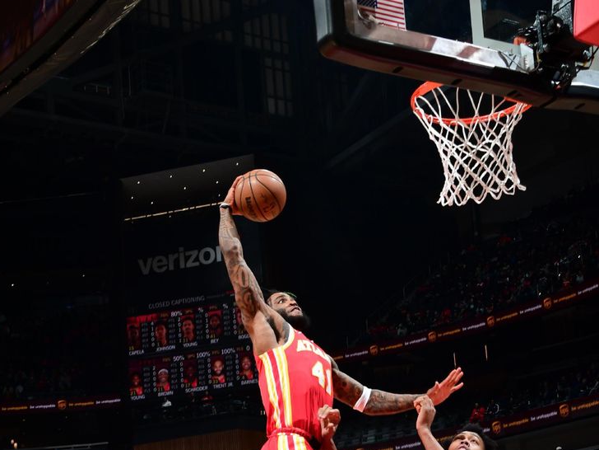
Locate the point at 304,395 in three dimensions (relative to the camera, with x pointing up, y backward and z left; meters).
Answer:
(-0.82, -4.85, -0.02)

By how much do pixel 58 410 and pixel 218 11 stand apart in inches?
336

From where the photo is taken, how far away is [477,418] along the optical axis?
18717 mm

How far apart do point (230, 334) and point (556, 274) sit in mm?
6265

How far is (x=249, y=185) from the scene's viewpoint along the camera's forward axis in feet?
17.6

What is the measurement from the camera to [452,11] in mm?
5624

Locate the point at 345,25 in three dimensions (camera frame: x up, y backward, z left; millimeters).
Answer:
(953, -4799, -219)

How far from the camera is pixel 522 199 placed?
74.7 feet

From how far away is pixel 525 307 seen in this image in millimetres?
18700

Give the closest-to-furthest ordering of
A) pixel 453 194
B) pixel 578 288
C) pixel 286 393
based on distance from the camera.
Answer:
1. pixel 286 393
2. pixel 453 194
3. pixel 578 288

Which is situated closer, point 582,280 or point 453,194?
point 453,194

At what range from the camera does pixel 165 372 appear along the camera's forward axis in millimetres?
18631

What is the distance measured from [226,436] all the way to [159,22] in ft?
26.2

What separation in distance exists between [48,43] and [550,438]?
1638 centimetres

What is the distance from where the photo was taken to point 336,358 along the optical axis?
67.7 feet

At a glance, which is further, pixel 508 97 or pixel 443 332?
pixel 443 332

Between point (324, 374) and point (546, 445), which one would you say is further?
point (546, 445)

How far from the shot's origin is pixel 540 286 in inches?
745

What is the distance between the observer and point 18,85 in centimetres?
481

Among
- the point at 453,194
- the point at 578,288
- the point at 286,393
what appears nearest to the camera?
the point at 286,393

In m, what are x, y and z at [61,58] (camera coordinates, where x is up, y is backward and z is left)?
(0.76, -4.60, 1.09)

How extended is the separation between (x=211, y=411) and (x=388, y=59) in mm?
14658

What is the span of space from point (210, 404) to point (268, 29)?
7.66 metres
